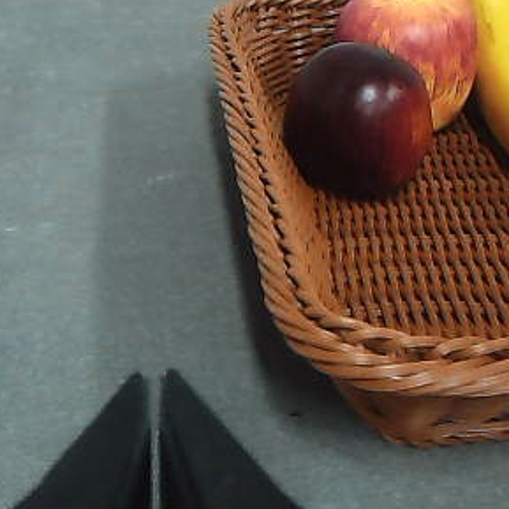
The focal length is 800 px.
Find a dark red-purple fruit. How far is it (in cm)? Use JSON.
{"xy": [356, 115], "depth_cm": 33.0}
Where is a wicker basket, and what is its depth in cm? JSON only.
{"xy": [469, 312], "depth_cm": 29.5}
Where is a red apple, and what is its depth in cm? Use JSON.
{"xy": [418, 18], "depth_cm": 36.8}
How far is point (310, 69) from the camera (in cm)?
34.8
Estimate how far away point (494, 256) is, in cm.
32.1
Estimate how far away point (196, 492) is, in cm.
8.6
